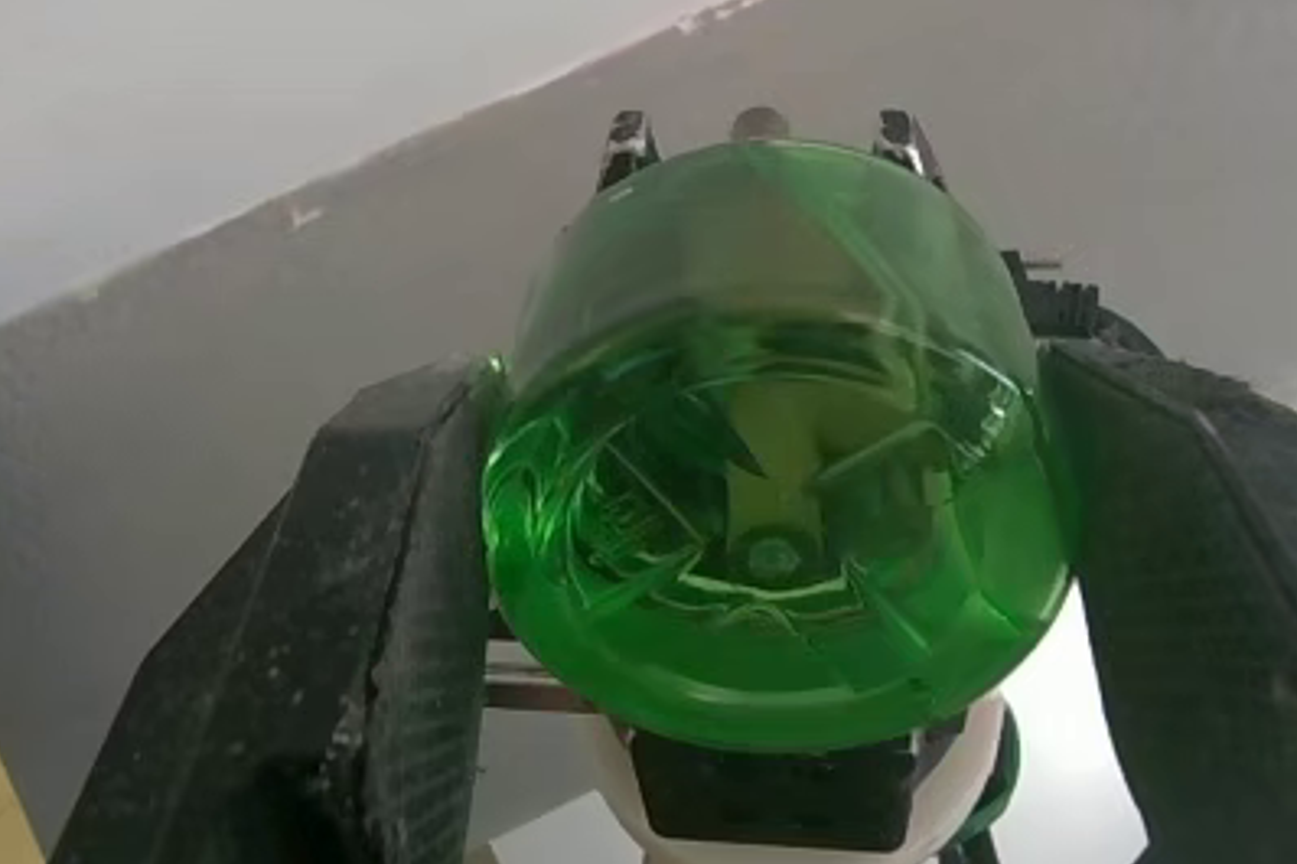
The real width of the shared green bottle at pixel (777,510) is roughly 39 mm.
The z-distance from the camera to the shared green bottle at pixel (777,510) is 98 mm.
